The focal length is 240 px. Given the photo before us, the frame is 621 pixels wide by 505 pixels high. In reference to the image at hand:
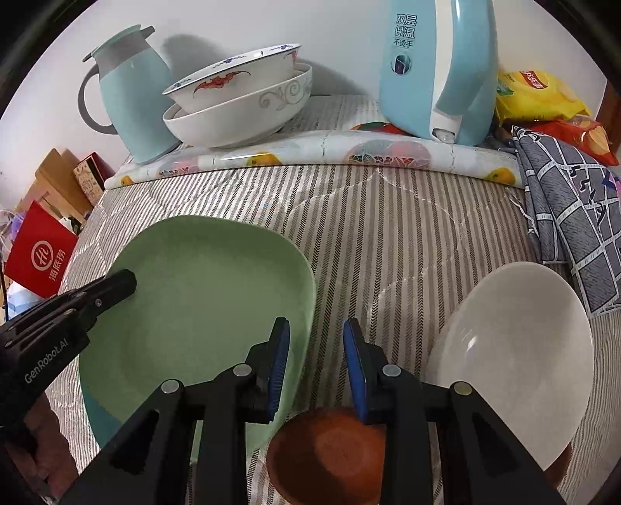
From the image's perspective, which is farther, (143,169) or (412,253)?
(143,169)

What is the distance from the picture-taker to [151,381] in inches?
4.94

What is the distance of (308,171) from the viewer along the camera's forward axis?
0.737 feet

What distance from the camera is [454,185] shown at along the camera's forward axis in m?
0.195

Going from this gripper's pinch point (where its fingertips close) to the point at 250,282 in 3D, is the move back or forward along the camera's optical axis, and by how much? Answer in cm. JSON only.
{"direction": "forward", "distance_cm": 3.0}

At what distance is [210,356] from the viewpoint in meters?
0.144

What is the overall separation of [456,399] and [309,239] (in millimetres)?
153

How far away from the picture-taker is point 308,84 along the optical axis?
0.697 ft

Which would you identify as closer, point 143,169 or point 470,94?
point 470,94

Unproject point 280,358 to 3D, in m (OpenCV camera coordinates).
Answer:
(-0.015, 0.039, 0.093)

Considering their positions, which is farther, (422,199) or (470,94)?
(422,199)

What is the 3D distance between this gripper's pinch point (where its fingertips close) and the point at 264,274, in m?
0.056

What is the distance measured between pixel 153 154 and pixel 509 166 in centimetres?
47.8

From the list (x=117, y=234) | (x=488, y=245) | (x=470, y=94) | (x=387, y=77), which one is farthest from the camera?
(x=117, y=234)

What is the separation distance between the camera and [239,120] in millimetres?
193

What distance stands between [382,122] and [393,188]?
4.88 inches

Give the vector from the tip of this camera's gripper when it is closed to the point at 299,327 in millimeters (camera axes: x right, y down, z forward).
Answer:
(-11, 3, 18)

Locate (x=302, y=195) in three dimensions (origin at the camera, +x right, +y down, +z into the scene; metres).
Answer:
(-0.012, -0.063, 0.211)

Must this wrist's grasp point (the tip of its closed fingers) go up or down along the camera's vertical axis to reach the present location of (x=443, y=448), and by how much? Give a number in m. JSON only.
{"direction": "down", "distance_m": 0.024}

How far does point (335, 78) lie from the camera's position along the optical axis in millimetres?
289

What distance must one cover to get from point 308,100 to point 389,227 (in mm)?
260

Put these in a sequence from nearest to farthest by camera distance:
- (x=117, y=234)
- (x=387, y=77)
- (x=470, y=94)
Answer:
(x=470, y=94) → (x=387, y=77) → (x=117, y=234)

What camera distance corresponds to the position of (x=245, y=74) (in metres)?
0.169

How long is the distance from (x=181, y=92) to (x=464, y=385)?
309 mm

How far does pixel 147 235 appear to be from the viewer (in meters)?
0.143

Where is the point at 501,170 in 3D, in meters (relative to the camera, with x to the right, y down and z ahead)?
(0.184, -0.093, 0.170)

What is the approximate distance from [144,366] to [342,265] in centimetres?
16.7
